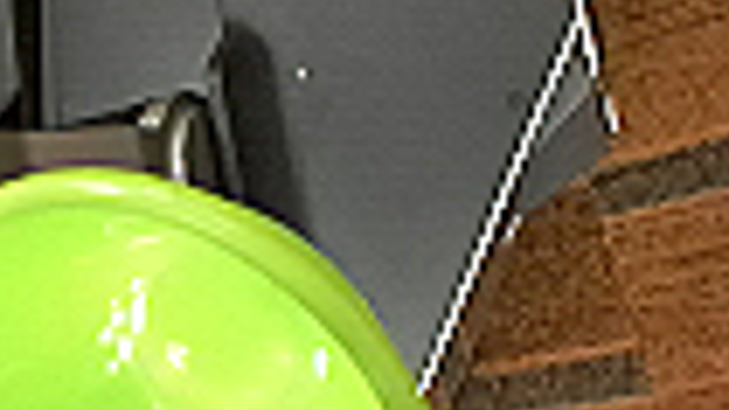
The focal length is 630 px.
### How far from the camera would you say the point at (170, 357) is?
Roughly 15.9 centimeters.

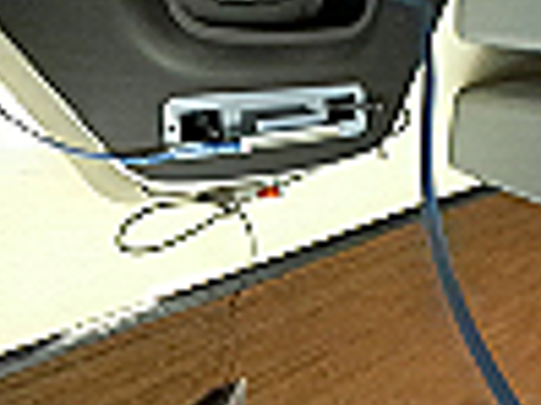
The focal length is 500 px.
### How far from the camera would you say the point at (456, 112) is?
Roughly 109.1 centimeters.

